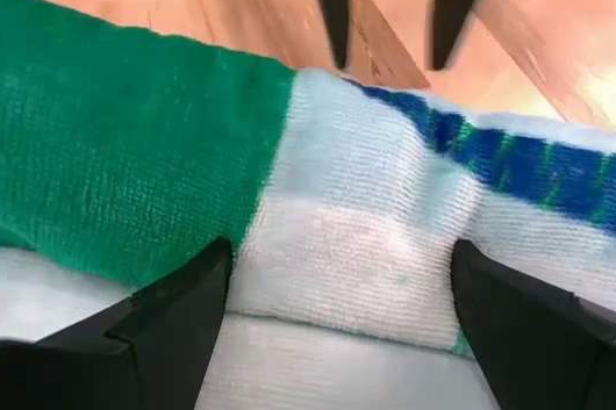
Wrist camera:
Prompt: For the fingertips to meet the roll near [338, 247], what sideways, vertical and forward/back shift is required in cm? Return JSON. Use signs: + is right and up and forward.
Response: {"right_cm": -0.1, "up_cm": 0.7, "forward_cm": -0.1}

